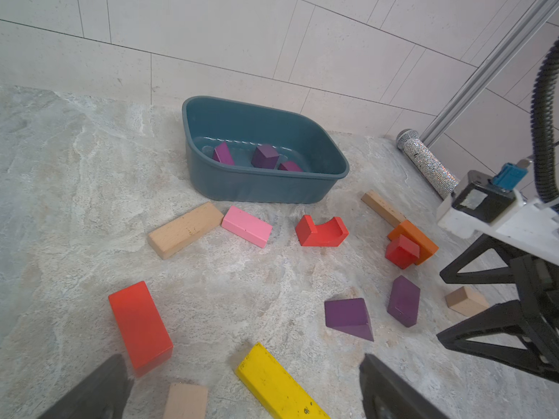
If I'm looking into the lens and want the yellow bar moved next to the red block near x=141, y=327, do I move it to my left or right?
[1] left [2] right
[2]

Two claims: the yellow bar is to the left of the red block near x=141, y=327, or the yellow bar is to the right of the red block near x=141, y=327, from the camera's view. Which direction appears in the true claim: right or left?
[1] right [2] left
[1]

